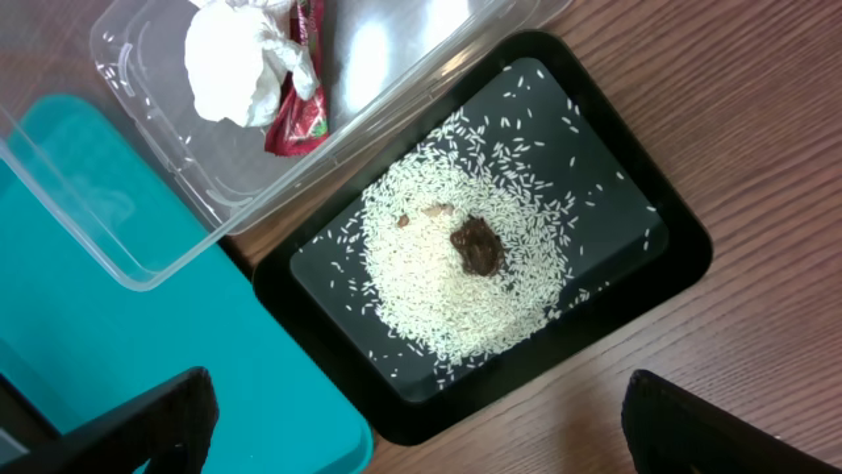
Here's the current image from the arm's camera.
Is the black tray at pixel x=647, y=244 to your left, gripper-wise? Reply YES or NO. NO
Looking down the gripper's axis, how far ahead of the tips is the black tray at pixel x=647, y=244? Round it. About 8 inches, forward only.
